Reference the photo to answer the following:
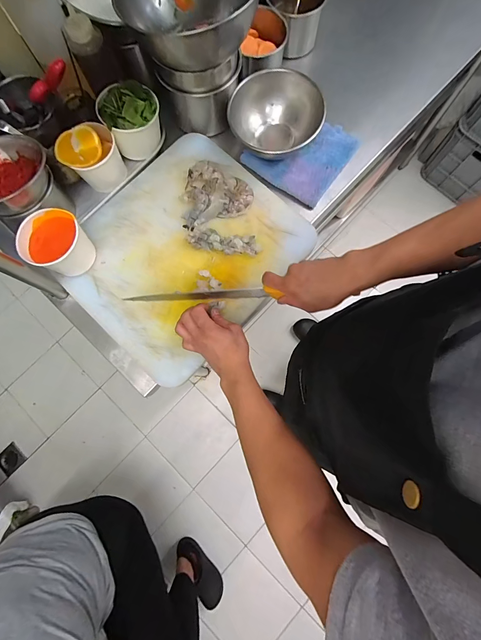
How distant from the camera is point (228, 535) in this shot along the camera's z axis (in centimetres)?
124.4

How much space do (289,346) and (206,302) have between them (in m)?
0.845

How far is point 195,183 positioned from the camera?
0.562 meters

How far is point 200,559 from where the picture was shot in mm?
1160

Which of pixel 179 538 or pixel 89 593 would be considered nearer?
pixel 89 593

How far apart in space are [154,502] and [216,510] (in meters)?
0.264

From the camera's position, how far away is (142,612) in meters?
0.879

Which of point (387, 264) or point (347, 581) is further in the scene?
point (387, 264)

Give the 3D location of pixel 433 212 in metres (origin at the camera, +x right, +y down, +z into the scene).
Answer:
(1.004, -0.562, 1.578)

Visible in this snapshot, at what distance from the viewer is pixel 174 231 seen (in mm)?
553

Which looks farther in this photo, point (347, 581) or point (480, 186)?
point (480, 186)

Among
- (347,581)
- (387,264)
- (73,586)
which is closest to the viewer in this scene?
(347,581)

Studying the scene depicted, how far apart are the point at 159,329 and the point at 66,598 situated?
25.76 inches

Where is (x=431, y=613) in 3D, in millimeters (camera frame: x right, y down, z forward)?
(94, 144, 149)

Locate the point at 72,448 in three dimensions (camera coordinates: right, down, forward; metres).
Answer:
(-0.695, 0.532, 1.255)

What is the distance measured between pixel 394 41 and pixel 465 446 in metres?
1.238

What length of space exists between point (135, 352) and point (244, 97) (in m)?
0.490

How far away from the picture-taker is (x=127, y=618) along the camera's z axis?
847 millimetres

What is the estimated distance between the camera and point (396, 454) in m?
0.212

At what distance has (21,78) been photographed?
21.24 inches

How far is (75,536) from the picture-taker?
0.776m

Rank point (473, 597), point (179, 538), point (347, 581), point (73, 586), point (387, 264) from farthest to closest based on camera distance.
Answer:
point (179, 538)
point (73, 586)
point (387, 264)
point (347, 581)
point (473, 597)

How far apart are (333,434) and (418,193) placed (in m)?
1.666
